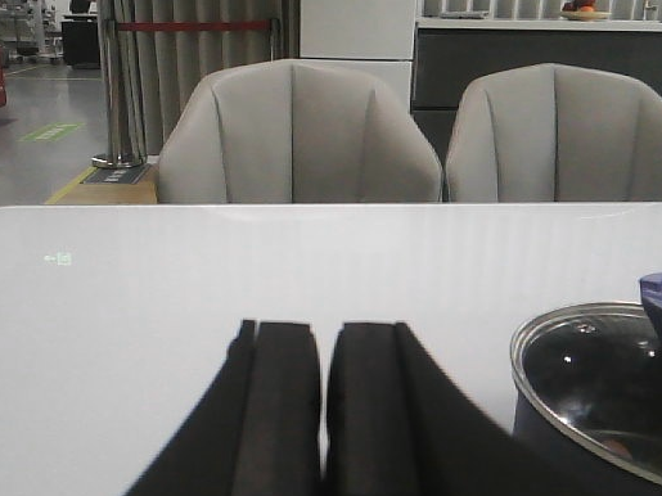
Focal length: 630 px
Prompt: the depth at the spot at (x=180, y=244)? Report lengths in mm.
Response: 726

Prompt: Nearer to camera: the spot at (x=221, y=347), or the spot at (x=107, y=461)?
Response: spot at (x=107, y=461)

Prompt: What's the distance from my viewpoint to the spot at (x=558, y=91)? Report lengths in mm.
Response: 1200

Prompt: Is the spot at (x=250, y=312) less than 300 millimeters away from where the picture was taken? Yes or no?
Response: no

